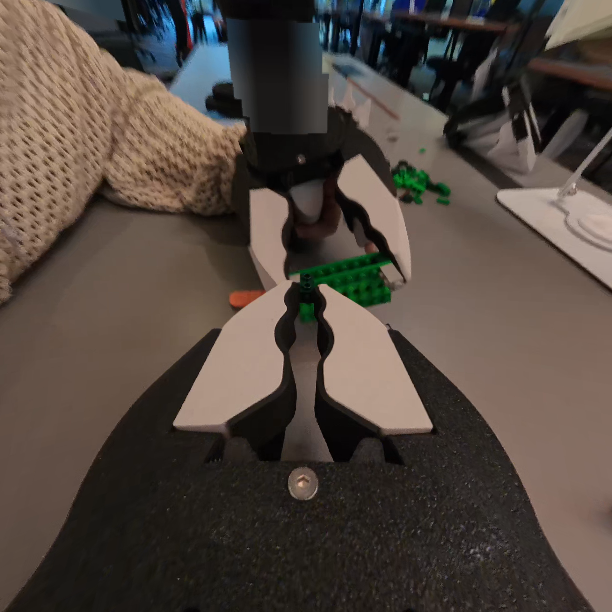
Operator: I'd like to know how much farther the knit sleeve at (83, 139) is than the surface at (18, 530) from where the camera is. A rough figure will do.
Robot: 11 centimetres
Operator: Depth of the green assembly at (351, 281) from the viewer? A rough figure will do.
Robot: 16 centimetres
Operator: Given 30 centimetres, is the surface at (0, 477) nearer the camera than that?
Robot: Yes
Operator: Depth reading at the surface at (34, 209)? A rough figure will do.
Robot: 19 centimetres
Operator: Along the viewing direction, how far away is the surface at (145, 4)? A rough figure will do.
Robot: 331 centimetres
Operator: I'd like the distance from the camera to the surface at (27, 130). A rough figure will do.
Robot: 19 centimetres
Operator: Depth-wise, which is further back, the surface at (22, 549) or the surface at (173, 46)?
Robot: The surface at (173, 46)
